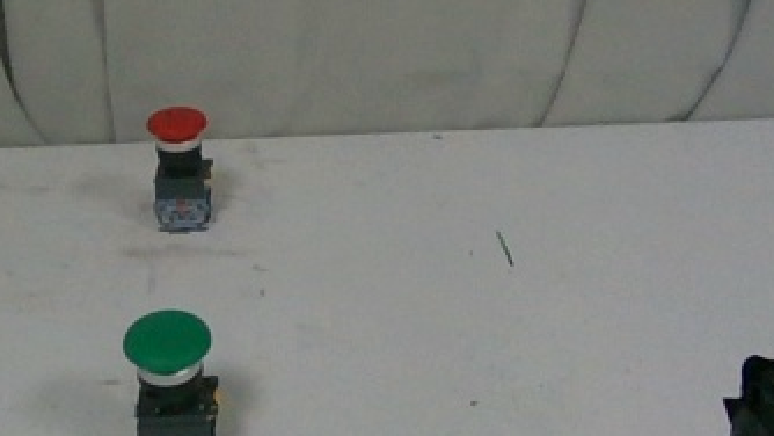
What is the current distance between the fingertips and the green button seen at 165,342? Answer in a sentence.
The distance separating the green button seen at 165,342 from the fingertips is 30.7 centimetres.
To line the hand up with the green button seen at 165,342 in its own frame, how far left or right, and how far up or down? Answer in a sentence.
To line the gripper up with the green button seen at 165,342 in its own frame, it should move 4.6 centimetres left and 18.6 centimetres down.
